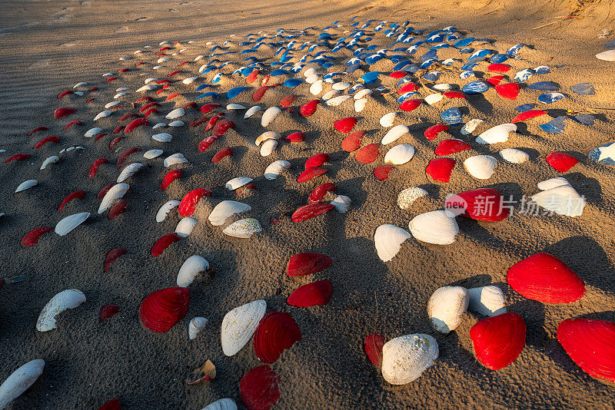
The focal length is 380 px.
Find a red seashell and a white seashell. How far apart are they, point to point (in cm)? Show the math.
Red seashell: pixel (546, 279), depth ≈ 33.5 cm
White seashell: pixel (407, 358), depth ≈ 31.3 cm
Offset across the image ≈ 14.2 cm
Depth offset = 33.5 - 31.3 = 2.2 cm
Distance = sqrt(offset across the image^2 + depth offset^2) = sqrt(14.2^2 + 2.2^2) = 14.4 cm
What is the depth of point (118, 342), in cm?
37.9
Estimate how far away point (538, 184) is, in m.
0.43
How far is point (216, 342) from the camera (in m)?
0.36
